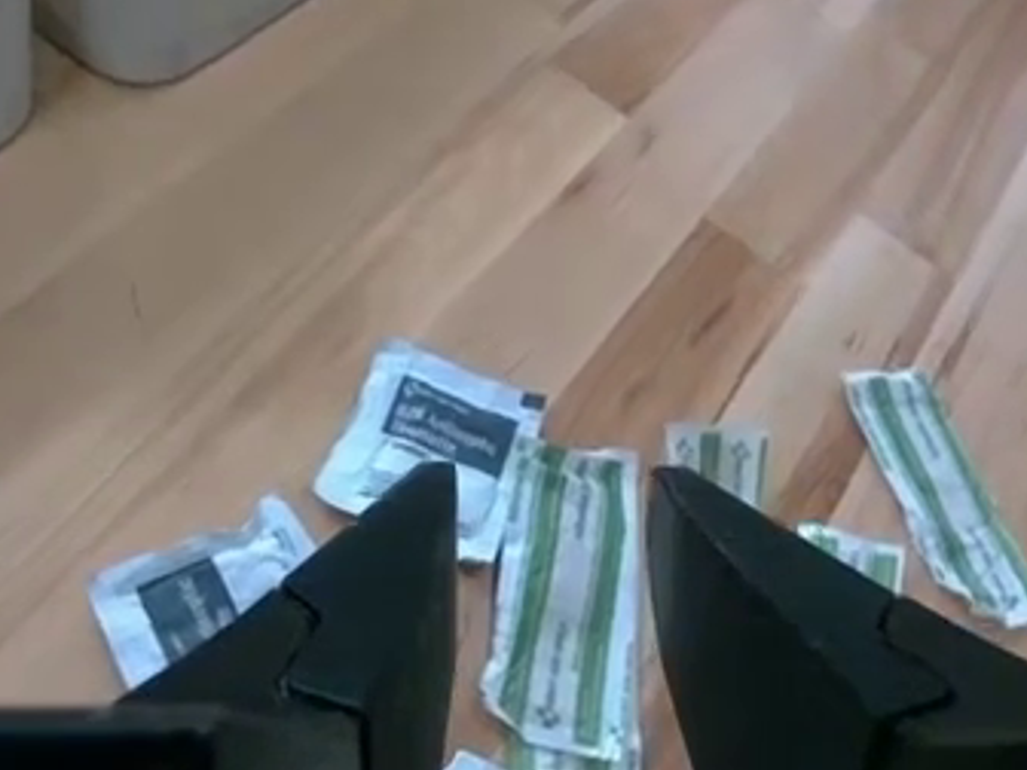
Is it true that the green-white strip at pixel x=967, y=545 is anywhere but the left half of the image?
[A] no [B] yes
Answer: [B] yes
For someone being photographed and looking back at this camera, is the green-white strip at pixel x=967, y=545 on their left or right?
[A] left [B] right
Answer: [A] left
